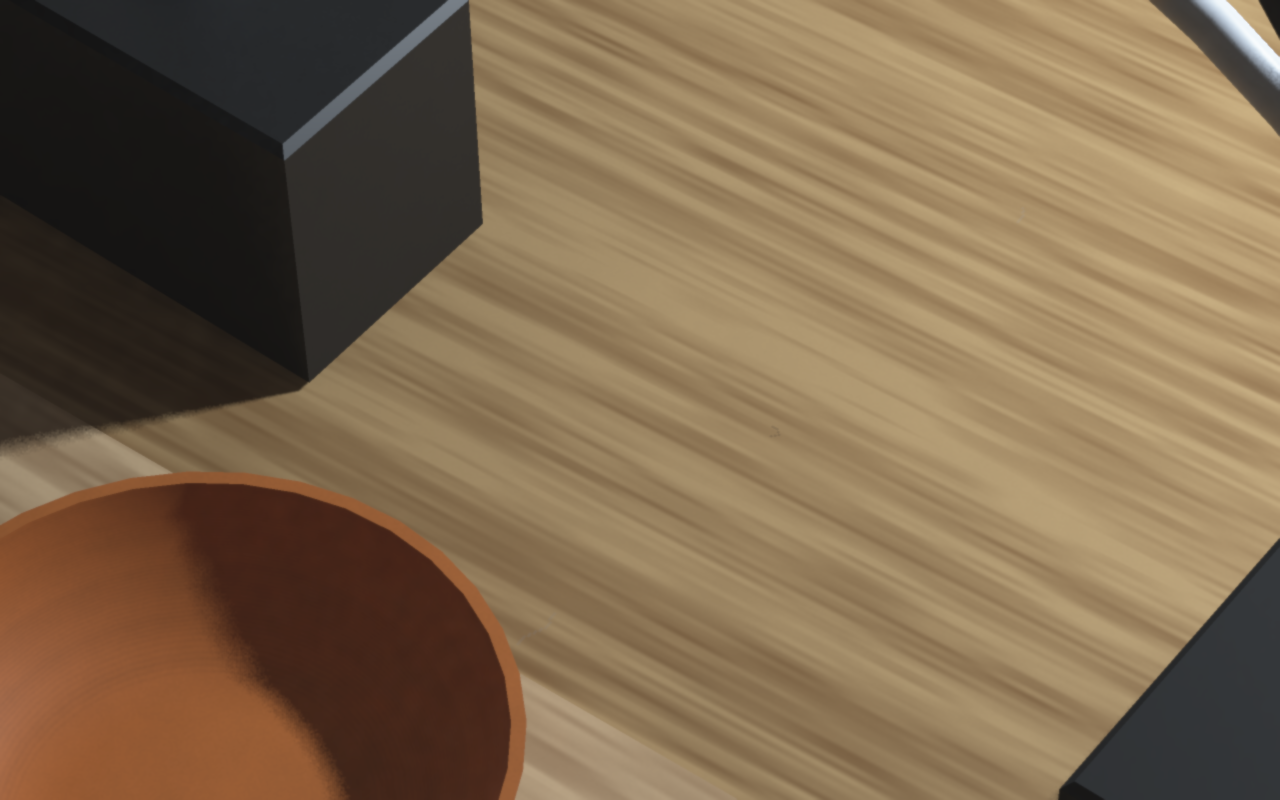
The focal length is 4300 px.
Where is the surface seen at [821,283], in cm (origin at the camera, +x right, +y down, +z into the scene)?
(4.0, -2.6, 94.7)

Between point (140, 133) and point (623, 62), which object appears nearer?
point (140, 133)

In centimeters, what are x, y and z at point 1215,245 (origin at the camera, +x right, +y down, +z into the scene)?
(12.8, -3.4, 95.3)

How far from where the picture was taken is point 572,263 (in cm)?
95.2

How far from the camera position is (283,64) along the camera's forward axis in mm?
891

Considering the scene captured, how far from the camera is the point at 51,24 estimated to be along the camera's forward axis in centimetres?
90.3

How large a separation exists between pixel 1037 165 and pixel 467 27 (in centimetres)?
14.2

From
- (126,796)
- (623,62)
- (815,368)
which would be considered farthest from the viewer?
(623,62)

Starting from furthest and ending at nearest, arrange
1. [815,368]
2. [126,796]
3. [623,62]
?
[623,62]
[815,368]
[126,796]

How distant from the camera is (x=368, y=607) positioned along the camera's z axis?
2.850 feet

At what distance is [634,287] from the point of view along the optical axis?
37.30 inches

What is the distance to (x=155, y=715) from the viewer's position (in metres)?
0.867

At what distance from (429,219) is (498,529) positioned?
0.076 m

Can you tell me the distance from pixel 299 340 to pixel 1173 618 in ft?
0.638

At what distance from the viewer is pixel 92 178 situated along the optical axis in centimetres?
93.3

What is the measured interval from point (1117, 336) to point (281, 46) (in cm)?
19.3

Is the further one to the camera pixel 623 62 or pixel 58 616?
pixel 623 62

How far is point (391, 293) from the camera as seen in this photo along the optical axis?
36.97 inches

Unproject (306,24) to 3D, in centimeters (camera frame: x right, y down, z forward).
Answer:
(-7.0, -7.9, 89.9)

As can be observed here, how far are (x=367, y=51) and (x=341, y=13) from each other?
0.013 meters

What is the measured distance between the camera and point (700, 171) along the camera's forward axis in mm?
970

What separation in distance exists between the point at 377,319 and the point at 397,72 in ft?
0.221

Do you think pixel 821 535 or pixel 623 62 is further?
pixel 623 62
